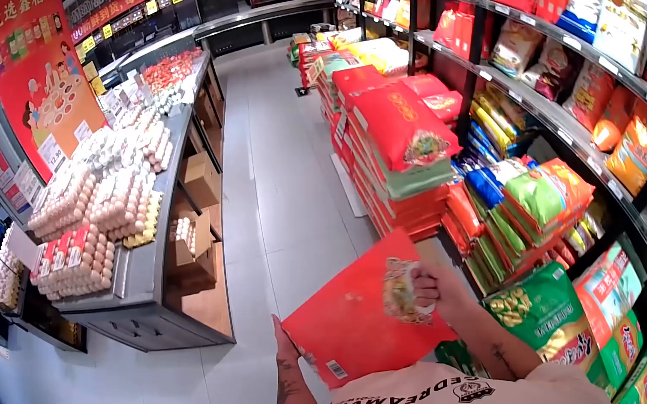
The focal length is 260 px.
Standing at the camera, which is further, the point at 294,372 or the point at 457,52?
the point at 457,52

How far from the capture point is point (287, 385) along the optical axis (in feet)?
1.566

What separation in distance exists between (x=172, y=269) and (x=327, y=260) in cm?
96.5

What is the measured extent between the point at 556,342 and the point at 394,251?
689mm

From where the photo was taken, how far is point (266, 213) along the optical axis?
6.410ft

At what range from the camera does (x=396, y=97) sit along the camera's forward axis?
1.188 m

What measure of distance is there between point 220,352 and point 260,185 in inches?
52.90

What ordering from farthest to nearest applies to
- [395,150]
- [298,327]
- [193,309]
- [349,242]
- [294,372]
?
[349,242]
[193,309]
[395,150]
[298,327]
[294,372]

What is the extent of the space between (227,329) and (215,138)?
6.432 ft

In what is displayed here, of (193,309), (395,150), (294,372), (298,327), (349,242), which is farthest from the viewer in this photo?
(349,242)

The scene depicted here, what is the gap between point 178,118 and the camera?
1552mm

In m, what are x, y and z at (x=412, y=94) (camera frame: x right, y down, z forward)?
(0.459, -0.556, 1.236)

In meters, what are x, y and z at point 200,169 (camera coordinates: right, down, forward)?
(-0.946, -0.236, 1.850)

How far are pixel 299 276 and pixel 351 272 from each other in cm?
118.4

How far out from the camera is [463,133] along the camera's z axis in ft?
5.716

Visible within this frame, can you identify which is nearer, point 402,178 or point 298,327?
point 298,327

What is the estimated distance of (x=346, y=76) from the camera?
1696mm

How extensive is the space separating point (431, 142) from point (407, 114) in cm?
17.6

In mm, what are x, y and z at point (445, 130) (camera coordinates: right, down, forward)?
(563, -330, 1098)

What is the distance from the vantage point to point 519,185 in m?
0.869

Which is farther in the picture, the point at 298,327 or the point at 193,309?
the point at 193,309

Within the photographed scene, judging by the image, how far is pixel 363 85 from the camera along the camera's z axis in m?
1.559

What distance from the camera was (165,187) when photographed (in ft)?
3.758
